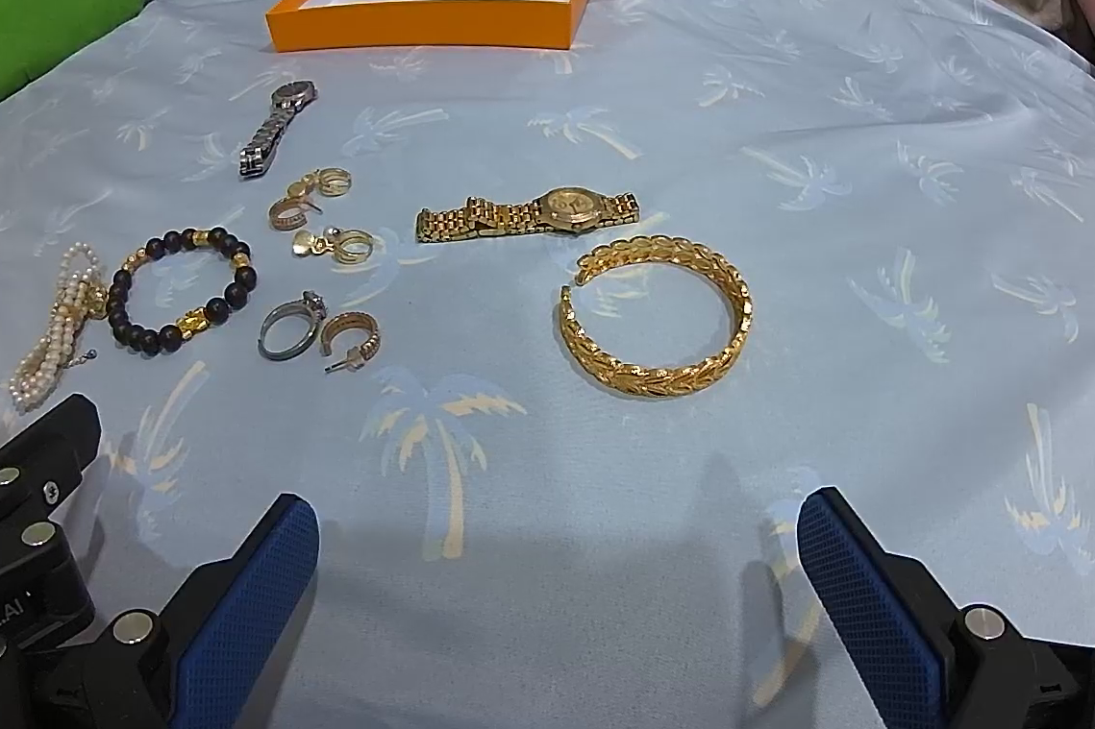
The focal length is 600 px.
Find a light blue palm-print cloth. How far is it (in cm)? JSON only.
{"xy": [563, 689], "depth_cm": 10.7}
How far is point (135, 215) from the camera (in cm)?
21.7
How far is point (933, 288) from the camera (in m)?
0.188
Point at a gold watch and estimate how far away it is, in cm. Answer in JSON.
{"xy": [574, 211], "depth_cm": 20.2}
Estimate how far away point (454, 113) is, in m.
0.264
